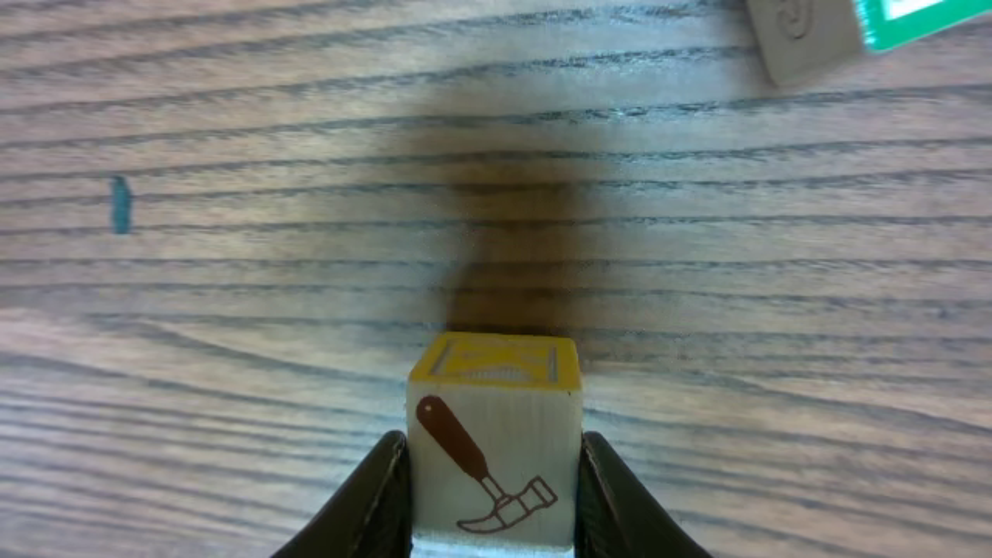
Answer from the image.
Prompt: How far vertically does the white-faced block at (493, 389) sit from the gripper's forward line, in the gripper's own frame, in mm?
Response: 19 mm up.

